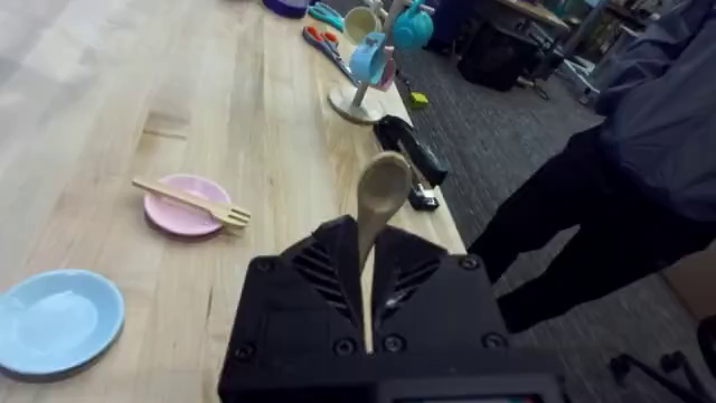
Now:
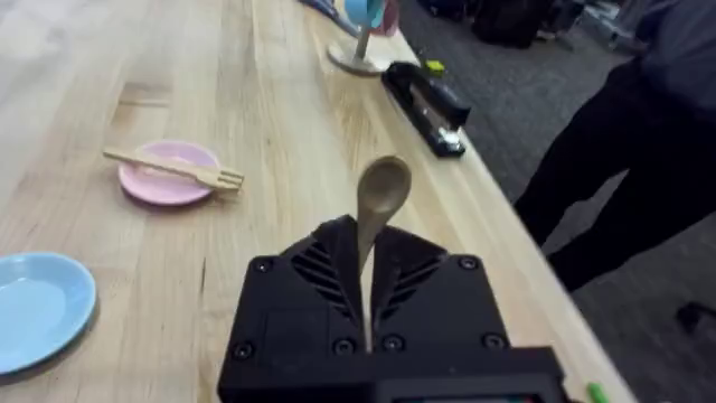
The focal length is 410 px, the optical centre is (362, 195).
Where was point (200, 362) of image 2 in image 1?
[204, 377]
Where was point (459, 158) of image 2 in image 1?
[432, 211]
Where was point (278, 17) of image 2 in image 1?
[286, 57]
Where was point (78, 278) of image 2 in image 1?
[109, 296]
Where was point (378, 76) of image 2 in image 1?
[371, 126]
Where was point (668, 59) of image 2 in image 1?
[622, 139]
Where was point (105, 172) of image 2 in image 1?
[130, 198]
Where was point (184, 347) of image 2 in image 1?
[192, 363]
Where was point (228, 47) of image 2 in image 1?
[241, 84]
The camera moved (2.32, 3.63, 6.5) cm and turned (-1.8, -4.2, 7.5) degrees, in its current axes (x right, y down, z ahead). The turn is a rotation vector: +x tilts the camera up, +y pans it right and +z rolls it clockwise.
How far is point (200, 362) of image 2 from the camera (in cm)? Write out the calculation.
Match in image 1: (204, 377)
Lens distortion: small
Corrected for the turn = (204, 377) rotated by (1.8, 4.2, -7.5) degrees = (263, 374)
Parallax in x = 263 − 200 = 63 px
Pixels from centre = 263 − 362 = -99 px
Depth = (focal length × move right − pixels from centre × move ahead) ÷ parallax = (410 × 2.32 − (-99) × 6.5) ÷ 63 = (951.2 − (-643.5)) ÷ 63 = 1594.7 ÷ 63 = 25.3 cm
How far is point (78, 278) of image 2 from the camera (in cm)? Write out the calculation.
Match in image 1: (109, 296)
Lens distortion: small
Corrected for the turn = (109, 296) rotated by (1.8, 4.2, -7.5) degrees = (164, 307)
Parallax in x = 164 − 78 = 86 px
Pixels from centre = 164 − 362 = -198 px
Depth = (focal length × move right − pixels from centre × move ahead) ÷ parallax = (410 × 2.32 − (-198) × 6.5) ÷ 86 = (951.2 − (-1287)) ÷ 86 = 2238.2 ÷ 86 = 26.0 cm
